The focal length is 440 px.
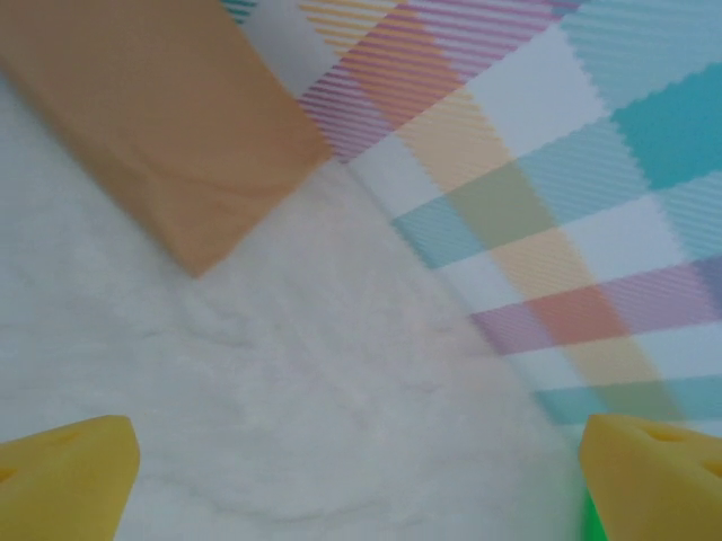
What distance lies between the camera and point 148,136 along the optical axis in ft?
1.087

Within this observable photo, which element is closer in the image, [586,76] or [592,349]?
[586,76]

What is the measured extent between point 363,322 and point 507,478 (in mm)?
296

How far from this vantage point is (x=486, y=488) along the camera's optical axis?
1.733 ft

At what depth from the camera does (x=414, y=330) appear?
0.515 metres

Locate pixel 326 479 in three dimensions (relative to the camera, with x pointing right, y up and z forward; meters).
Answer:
(-0.025, -0.182, 0.387)

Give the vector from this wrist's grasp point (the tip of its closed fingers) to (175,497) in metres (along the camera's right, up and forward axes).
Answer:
(-0.125, -0.122, 0.212)

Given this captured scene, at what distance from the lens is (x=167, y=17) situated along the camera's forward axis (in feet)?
1.196

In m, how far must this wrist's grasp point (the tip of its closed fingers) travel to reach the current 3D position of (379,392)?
0.373

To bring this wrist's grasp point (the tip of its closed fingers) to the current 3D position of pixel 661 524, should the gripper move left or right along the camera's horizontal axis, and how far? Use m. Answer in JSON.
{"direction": "right", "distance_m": 0.049}

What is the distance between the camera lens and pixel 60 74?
11.94 inches

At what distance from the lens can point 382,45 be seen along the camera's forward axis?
15.78 inches

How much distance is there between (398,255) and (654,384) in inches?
14.35

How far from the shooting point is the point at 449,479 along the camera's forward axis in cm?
49.0

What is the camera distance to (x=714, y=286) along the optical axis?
16.92 inches

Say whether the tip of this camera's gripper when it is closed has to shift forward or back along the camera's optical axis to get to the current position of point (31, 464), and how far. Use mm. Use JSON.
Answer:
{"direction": "back", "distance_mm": 23}

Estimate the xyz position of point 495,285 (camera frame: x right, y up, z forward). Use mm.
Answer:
(174, -17, 547)

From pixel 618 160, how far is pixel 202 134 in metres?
0.358

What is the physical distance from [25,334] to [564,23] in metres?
0.435

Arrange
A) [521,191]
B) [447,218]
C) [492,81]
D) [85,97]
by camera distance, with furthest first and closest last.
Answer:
1. [447,218]
2. [521,191]
3. [492,81]
4. [85,97]

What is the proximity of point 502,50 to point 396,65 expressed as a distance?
0.313 feet

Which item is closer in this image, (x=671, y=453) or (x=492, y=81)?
(x=671, y=453)

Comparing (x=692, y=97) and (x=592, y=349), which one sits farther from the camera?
(x=592, y=349)

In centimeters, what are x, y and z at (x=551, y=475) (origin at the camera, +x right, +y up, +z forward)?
(28.2, -29.2, 63.0)

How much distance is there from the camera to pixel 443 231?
1.708 feet

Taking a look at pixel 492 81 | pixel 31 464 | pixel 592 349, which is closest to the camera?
pixel 31 464

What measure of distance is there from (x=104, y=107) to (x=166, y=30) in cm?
9.6
